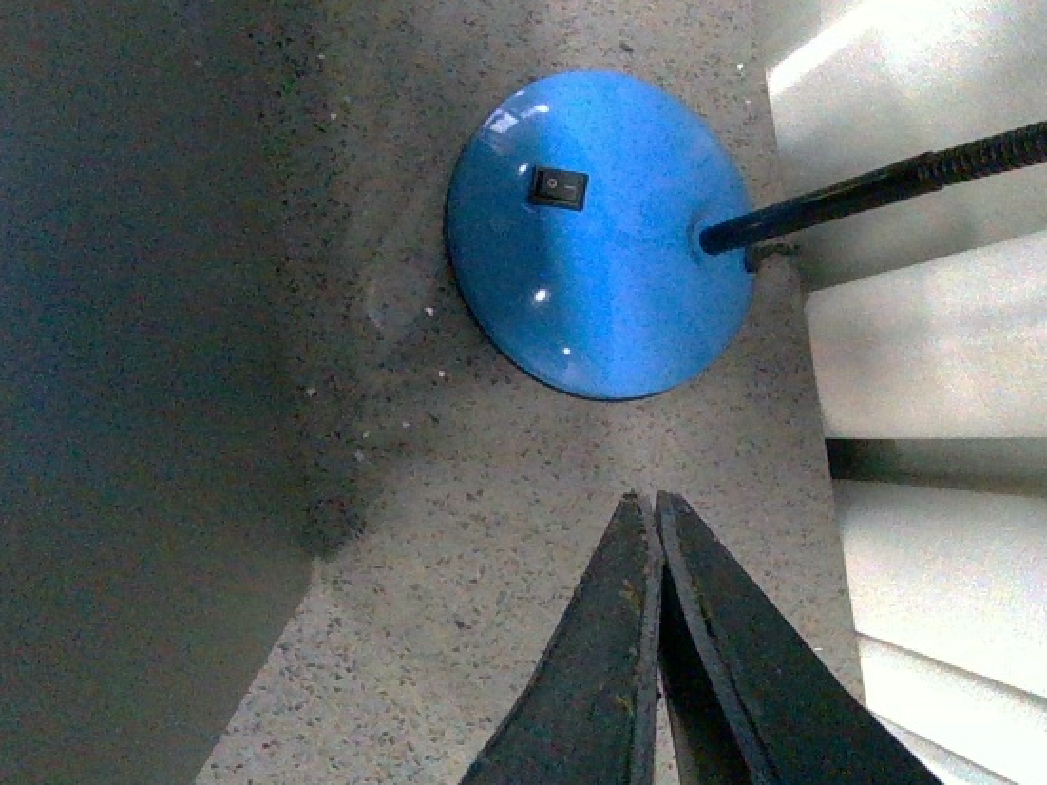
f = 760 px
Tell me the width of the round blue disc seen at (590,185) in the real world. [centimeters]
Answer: I'd put it at 10.4 cm.
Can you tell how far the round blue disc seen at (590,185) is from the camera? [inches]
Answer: The camera is 11.8 in from the round blue disc seen at (590,185).
